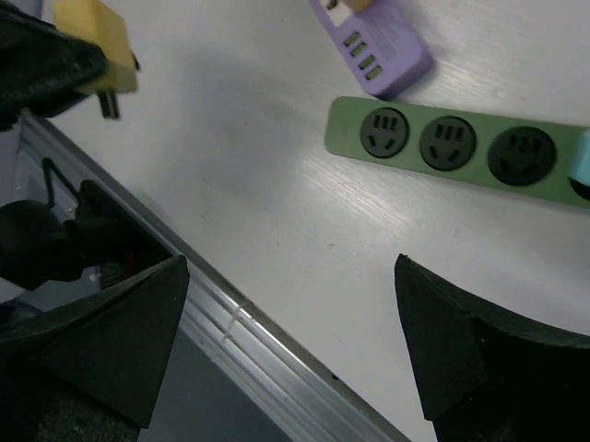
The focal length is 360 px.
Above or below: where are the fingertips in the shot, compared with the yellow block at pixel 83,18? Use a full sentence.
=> In the shot, the fingertips are below the yellow block at pixel 83,18.
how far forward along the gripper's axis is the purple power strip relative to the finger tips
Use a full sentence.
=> The gripper's remaining advance to be level with the purple power strip is 17.4 centimetres.
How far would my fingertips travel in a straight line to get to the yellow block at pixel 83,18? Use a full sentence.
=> The yellow block at pixel 83,18 sits 17.1 centimetres from the gripper's fingertips.
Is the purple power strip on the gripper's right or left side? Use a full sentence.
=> Relative to my fingers, the purple power strip is on my right.
